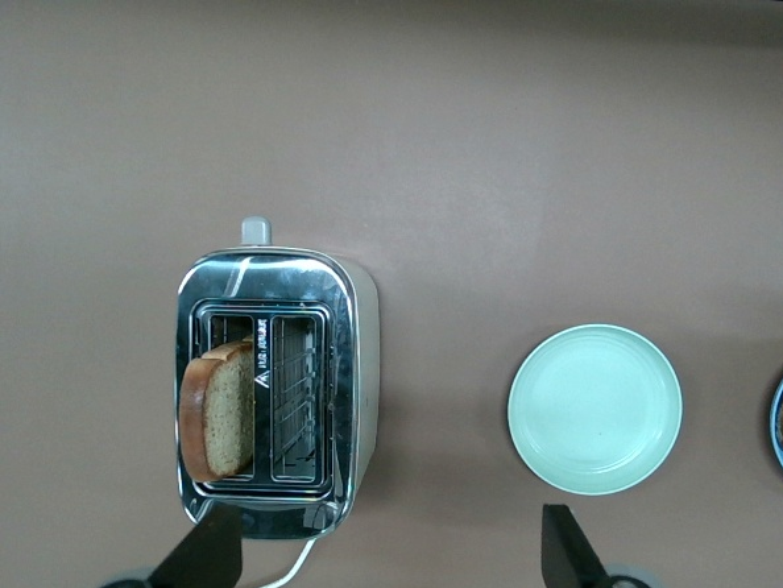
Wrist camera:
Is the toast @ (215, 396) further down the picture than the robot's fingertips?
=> No.
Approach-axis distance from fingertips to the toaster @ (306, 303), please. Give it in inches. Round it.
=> About 10 in.
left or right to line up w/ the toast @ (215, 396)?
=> Left, as far as I can tell.
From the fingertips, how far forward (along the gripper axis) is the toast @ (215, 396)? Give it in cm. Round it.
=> Around 22 cm to go.
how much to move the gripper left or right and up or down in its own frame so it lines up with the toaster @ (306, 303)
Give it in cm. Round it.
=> Shift 9 cm left and 6 cm up.
